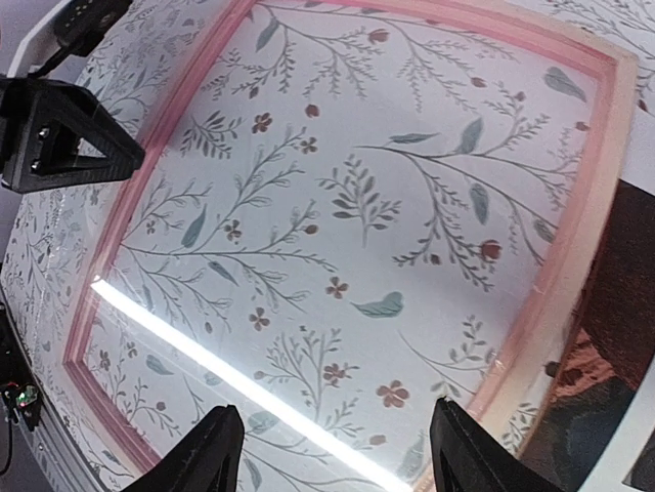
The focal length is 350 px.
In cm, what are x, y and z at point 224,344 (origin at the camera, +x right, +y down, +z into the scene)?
(-7.0, 6.7, 21.9)

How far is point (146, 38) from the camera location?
1.078 ft

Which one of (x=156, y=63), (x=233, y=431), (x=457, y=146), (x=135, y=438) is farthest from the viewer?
(x=156, y=63)

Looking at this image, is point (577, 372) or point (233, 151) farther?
point (233, 151)

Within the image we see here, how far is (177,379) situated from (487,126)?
0.269m

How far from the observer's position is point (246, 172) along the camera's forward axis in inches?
9.24

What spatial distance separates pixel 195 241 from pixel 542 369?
236 millimetres

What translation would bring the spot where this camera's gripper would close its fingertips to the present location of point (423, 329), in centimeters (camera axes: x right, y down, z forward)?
(4.8, -0.7, 8.5)

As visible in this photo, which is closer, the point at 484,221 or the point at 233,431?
the point at 233,431

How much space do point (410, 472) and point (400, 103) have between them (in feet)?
0.720

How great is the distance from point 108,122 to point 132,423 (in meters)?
0.244

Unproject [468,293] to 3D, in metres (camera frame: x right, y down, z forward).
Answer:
(0.073, 0.026, 0.173)

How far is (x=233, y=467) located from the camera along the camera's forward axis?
86 millimetres

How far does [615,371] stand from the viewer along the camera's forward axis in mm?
132

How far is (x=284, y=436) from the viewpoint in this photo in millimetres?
194

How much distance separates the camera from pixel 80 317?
0.266 metres

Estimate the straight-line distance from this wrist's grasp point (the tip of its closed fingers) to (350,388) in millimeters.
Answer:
98

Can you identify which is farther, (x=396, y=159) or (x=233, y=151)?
(x=233, y=151)

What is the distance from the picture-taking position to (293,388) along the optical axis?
0.649 feet

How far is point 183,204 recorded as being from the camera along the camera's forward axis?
0.824 feet

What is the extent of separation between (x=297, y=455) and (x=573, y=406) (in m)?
0.163

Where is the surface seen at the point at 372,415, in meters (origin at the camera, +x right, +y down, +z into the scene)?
(0.024, 0.096, 0.179)

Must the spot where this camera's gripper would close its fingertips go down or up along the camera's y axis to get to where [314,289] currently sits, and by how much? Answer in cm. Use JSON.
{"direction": "up", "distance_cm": 2.6}

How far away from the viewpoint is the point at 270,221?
8.71 inches

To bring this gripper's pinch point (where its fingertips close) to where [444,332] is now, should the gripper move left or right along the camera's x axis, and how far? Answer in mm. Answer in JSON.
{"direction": "right", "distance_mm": 59}

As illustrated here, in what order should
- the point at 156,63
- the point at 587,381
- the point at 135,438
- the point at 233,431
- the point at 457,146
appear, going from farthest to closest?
1. the point at 156,63
2. the point at 135,438
3. the point at 457,146
4. the point at 587,381
5. the point at 233,431

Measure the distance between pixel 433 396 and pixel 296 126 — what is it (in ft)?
0.615
